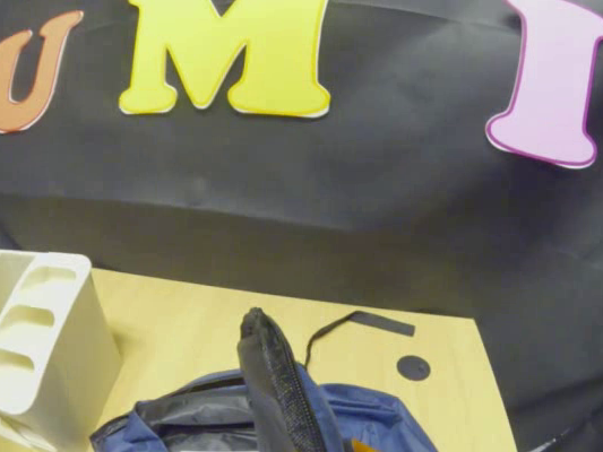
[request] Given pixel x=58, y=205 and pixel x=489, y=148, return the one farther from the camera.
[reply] pixel x=58, y=205
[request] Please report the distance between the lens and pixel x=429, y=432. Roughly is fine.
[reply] 41 centimeters
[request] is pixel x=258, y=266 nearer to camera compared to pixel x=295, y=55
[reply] no
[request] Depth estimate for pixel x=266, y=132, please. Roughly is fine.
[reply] 55 centimeters
